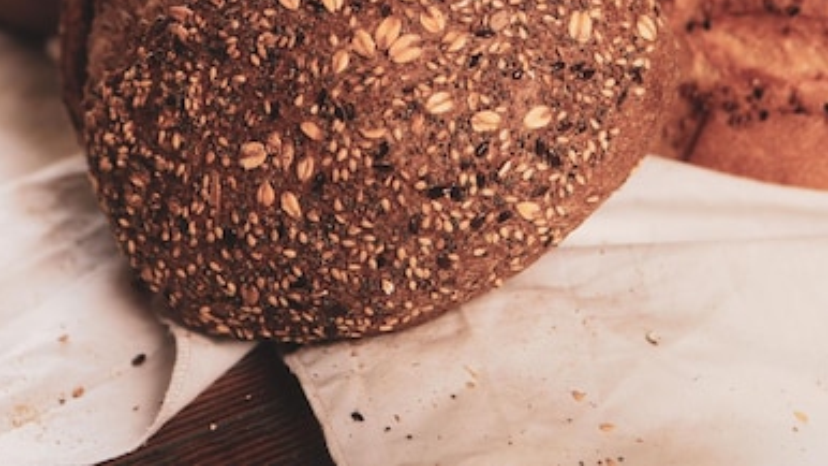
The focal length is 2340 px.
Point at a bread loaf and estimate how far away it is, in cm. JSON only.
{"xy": [352, 56], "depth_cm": 69.4}
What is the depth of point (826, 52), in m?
0.782
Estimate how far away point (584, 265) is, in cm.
76.2
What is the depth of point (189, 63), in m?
0.709
